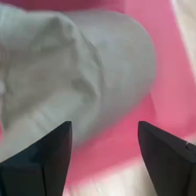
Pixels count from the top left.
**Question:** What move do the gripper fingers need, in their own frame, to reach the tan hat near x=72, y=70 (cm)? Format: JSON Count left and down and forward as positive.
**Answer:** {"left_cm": 2.6, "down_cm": -2.5, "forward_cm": 6.3}

